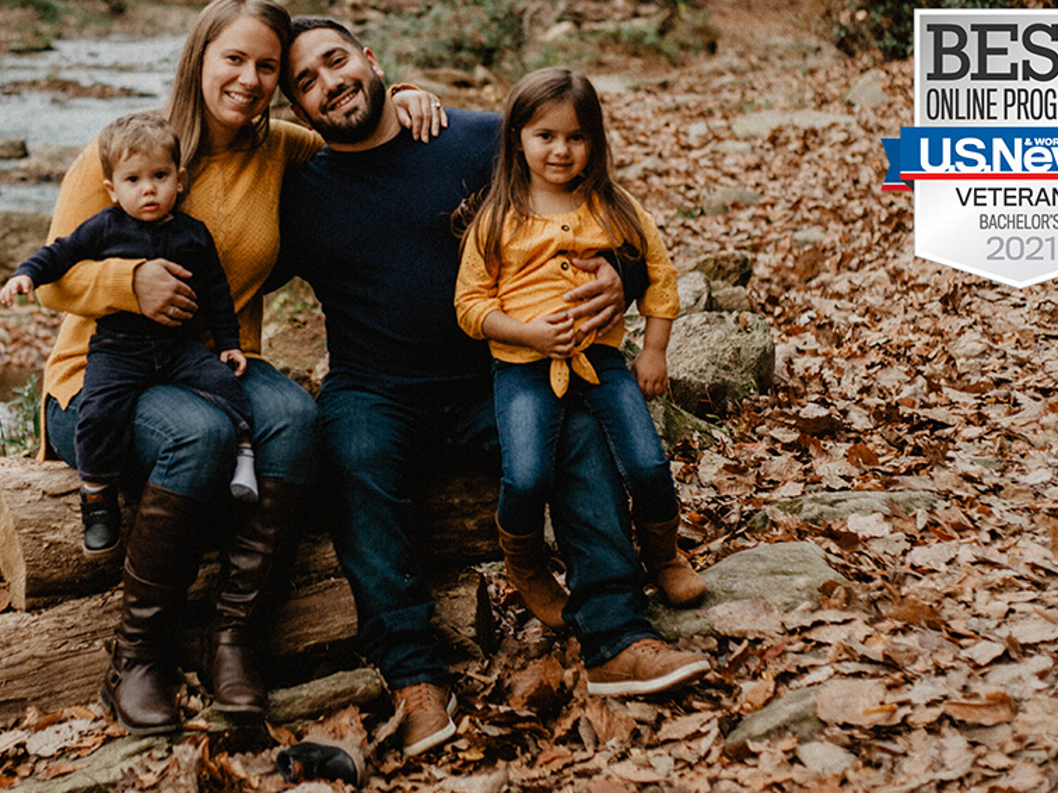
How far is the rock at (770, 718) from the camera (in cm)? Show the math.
Edge pixels: (725, 743), (824, 724)
Actual size ~ 27.4 cm
Apparent size = sqrt((824 - 725)**2 + (743 - 724)**2) = 101 px
Focal length ~ 1090 px
Distance from the camera = focal length * actual size / apparent size = 1090 * 27.4 / 101 = 295.7 cm
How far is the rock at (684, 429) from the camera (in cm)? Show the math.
Edge pixels: (647, 404), (723, 437)
Actual size ~ 36.7 cm
Apparent size = sqrt((723 - 647)**2 + (437 - 404)**2) = 83 px
Distance from the camera = focal length * actual size / apparent size = 1090 * 36.7 / 83 = 482.0 cm
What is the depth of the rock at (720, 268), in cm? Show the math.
Edge pixels: (691, 265), (752, 273)
Actual size ~ 36.7 cm
Apparent size = sqrt((752 - 691)**2 + (273 - 265)**2) = 62 px
Distance from the camera = focal length * actual size / apparent size = 1090 * 36.7 / 62 = 645.2 cm
